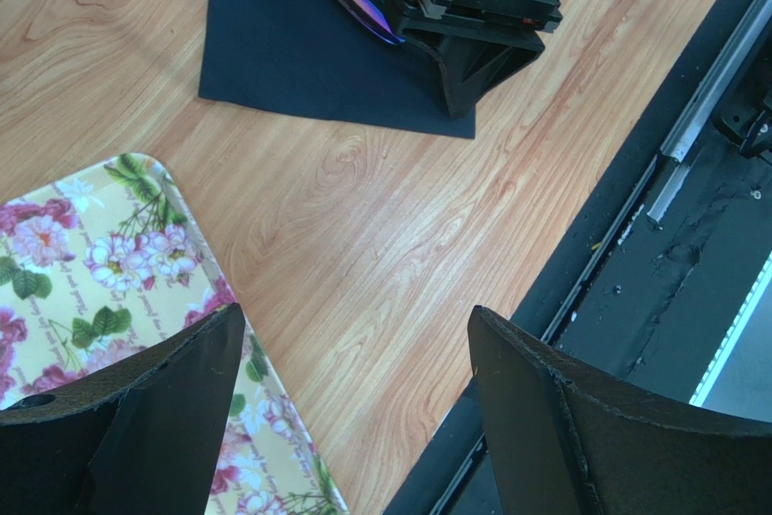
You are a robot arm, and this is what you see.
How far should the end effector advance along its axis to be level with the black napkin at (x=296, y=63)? About 23.5 cm
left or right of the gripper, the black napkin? Left
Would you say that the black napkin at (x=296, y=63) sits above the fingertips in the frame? Yes
